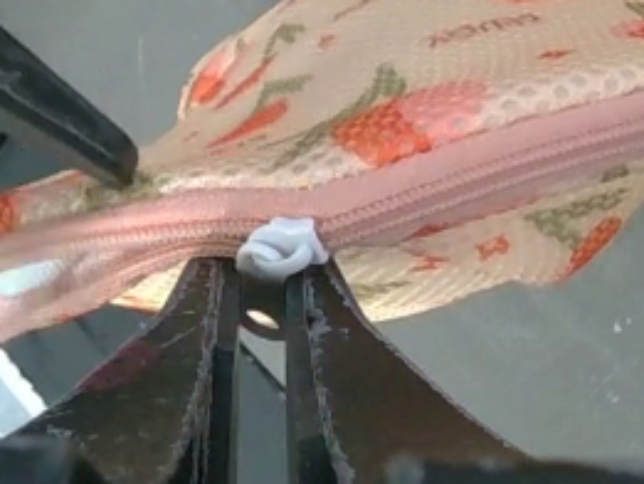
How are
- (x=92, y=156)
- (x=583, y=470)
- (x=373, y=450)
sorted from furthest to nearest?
(x=92, y=156) → (x=373, y=450) → (x=583, y=470)

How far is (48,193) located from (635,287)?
296 millimetres

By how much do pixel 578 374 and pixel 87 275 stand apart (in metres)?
0.307

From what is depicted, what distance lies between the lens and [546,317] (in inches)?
16.02

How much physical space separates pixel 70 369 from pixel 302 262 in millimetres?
427

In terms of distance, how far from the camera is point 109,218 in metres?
0.132

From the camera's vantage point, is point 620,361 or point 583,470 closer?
point 583,470

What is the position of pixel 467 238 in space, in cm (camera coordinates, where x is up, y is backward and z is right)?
(0.1, -13.3, 2.0)

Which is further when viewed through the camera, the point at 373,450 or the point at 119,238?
the point at 119,238

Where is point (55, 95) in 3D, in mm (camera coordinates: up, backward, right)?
(19, -121, -34)

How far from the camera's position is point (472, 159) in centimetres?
12.2

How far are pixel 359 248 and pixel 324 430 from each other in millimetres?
50

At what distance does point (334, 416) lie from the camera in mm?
82

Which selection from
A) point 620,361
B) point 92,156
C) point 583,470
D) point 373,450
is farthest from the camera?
point 620,361

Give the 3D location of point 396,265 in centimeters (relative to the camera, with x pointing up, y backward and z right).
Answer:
(-0.3, -13.4, 1.0)

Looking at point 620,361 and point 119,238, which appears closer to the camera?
point 119,238

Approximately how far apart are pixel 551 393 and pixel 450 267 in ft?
0.949

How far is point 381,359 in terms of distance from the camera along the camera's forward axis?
9.7cm

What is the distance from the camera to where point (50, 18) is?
49.5 cm

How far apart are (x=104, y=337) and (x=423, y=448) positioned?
17.75 inches

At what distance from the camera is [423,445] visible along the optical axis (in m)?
0.076

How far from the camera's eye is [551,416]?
415 mm

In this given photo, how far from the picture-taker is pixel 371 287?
13.9cm
